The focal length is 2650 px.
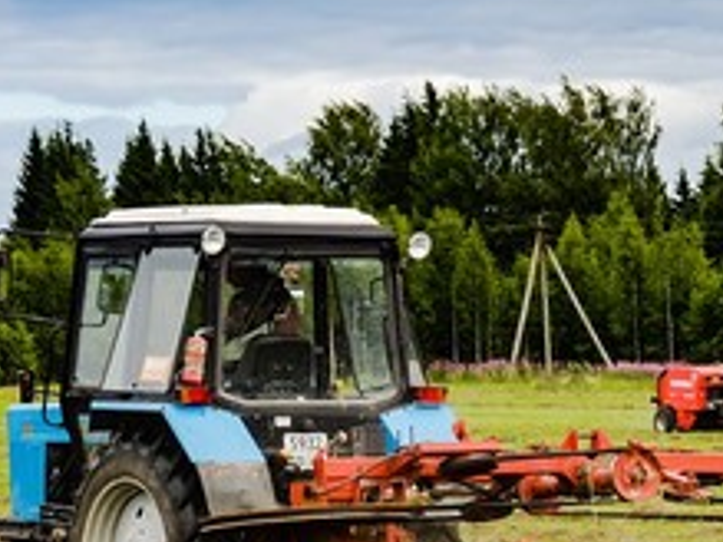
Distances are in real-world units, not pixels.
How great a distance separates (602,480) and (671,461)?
452 mm

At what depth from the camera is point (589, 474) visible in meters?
12.2

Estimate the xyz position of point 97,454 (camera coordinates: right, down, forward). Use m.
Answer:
(-1.47, 1.02, 14.74)

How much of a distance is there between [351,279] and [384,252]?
0.26 m

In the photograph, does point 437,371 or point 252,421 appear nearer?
point 252,421

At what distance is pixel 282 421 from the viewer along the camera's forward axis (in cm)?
1394

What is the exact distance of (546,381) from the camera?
70.2 m

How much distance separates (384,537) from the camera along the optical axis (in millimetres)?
13323

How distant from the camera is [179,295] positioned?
14224 mm

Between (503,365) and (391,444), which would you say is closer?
(391,444)

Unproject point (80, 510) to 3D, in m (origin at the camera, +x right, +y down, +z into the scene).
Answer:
(-1.51, 1.28, 14.16)

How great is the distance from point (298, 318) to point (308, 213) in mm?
798

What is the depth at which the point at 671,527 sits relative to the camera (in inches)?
981

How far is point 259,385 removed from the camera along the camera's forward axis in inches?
557

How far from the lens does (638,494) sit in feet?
39.8

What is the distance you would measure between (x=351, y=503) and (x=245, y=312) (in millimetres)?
1708

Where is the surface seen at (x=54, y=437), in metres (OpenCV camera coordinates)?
(-1.80, 0.97, 15.44)

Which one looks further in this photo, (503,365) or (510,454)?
(503,365)

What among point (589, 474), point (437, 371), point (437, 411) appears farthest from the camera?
point (437, 371)

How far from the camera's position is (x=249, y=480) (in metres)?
13.3

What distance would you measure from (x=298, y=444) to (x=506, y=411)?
38.0 meters

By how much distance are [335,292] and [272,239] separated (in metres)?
0.62

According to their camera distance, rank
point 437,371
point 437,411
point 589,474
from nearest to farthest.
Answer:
point 589,474
point 437,411
point 437,371
